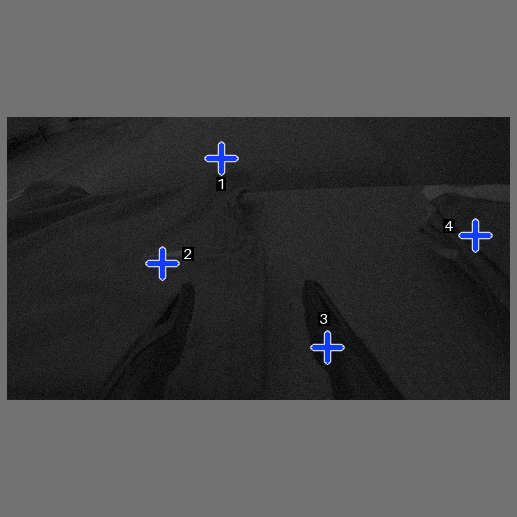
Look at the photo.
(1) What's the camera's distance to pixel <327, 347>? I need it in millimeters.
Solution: 80 millimetres.
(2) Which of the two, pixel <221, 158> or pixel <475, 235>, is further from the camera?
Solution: Pixel <221, 158>.
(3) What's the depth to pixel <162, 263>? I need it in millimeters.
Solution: 156 millimetres.
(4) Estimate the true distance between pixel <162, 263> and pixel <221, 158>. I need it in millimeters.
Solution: 348 millimetres.
